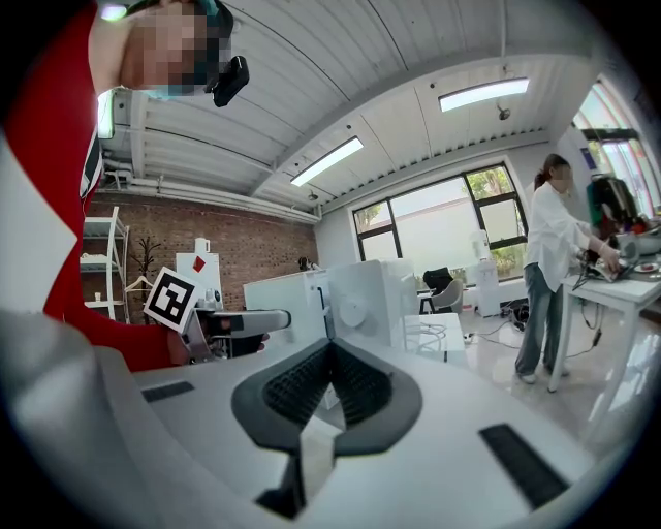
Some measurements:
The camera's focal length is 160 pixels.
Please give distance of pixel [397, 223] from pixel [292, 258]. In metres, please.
Looks like 2.4 m.
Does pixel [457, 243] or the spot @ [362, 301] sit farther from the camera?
The more distant is pixel [457, 243].
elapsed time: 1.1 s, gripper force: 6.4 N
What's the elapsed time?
1.1 s
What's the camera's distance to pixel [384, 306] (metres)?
The depth is 0.2 m.
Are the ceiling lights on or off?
They are on.
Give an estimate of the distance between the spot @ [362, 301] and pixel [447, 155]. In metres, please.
Close to 3.5 m.
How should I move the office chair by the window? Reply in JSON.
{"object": "office chair", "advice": "Hold it by the backrest and move it slowly, keeping clear of the cables on the floor."}
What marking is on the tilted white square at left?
It has a black and white blocky fiducial marker pattern.
